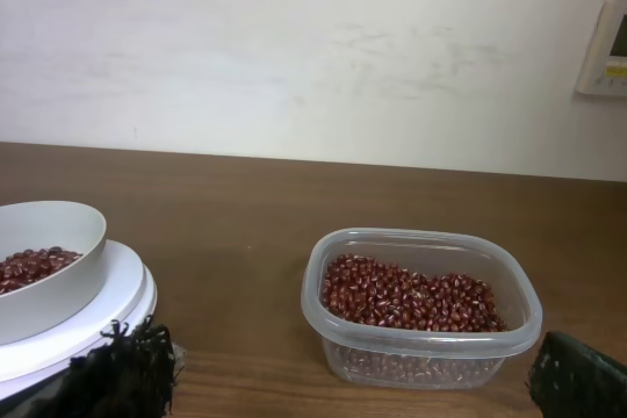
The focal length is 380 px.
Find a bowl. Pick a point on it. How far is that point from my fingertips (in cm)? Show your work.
Where the fingertips would meet: pixel (358, 346), depth ≈ 9.5 cm
Bowl: pixel (379, 355), depth ≈ 24.3 cm
Forward = object depth − fingertip depth = 24.3 − 9.5 = 14.8 cm
Right of the fingertips ≈ 1.3 cm
Down from the fingertips ≈ 6.0 cm
Straight-line distance = √(forward² + right² + down²) = √(14.8² + 1.3² + 6.0²) = 16.0 cm
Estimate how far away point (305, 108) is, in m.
0.589
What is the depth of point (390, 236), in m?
0.317
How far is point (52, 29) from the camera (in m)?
0.538
